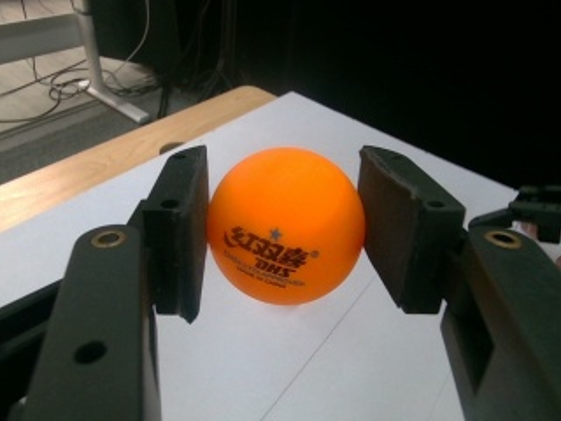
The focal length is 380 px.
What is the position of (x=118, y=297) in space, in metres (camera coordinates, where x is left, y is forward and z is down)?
(0.026, 0.059, 0.014)

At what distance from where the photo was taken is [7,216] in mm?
397

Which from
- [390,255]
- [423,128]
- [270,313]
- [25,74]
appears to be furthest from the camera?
[25,74]

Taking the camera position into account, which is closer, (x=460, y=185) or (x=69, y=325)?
(x=69, y=325)

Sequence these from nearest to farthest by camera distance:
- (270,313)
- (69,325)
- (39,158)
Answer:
(69,325), (270,313), (39,158)

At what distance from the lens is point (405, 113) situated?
132.5 centimetres

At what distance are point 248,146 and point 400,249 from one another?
458 mm

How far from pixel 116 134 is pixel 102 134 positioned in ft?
0.207

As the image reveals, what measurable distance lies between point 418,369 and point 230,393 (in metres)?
0.154

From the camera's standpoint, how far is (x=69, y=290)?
6.0 centimetres

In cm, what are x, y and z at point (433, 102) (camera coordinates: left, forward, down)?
(-48.8, 123.8, -34.5)

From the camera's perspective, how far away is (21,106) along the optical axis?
1.792m

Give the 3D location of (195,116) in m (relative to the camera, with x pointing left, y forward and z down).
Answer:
(0.140, 0.614, -0.154)

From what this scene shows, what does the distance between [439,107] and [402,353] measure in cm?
109.0

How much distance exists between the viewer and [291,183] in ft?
0.331

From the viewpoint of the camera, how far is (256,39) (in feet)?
5.288

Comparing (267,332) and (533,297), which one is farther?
(267,332)

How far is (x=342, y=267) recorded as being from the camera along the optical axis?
0.107m

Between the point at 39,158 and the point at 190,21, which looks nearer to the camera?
the point at 39,158

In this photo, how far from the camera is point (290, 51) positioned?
1554 mm

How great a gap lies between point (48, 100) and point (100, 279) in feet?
7.283

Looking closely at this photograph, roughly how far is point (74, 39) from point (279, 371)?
1982mm

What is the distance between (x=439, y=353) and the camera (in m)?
0.330
